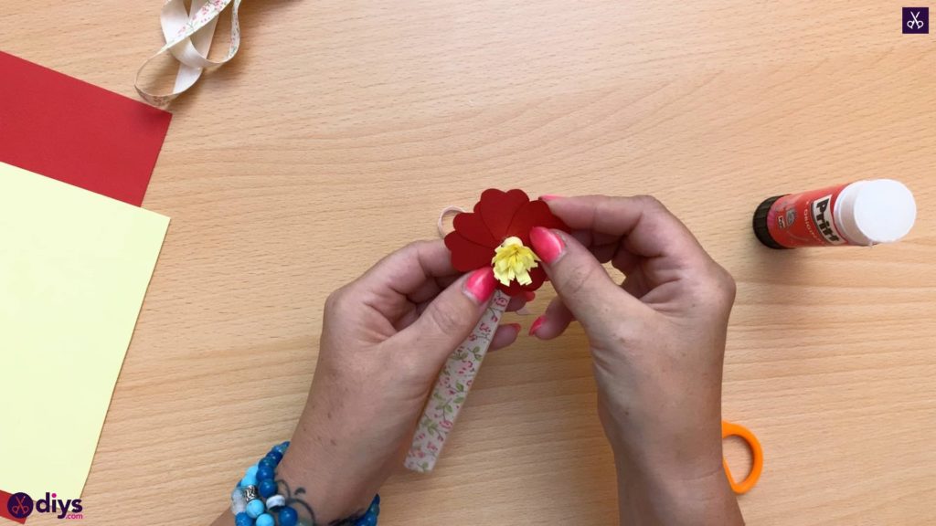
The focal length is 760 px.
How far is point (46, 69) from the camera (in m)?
0.411
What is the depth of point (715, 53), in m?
0.429
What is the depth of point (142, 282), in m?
0.405
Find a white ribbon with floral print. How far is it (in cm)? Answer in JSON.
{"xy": [454, 389], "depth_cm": 38.1}
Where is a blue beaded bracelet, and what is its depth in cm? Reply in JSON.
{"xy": [274, 504], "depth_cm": 35.3}
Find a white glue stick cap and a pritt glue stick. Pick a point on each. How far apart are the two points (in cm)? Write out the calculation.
White glue stick cap: at (875, 212), depth ≈ 35.1 cm
Pritt glue stick: at (837, 216), depth ≈ 36.3 cm
Gap across the image ≈ 1.1 cm
Depth gap = 36.3 - 35.1 = 1.2 cm
Straight-line distance = sqrt(gap across the image^2 + depth gap^2) = sqrt(1.1^2 + 1.2^2) = 1.6 cm
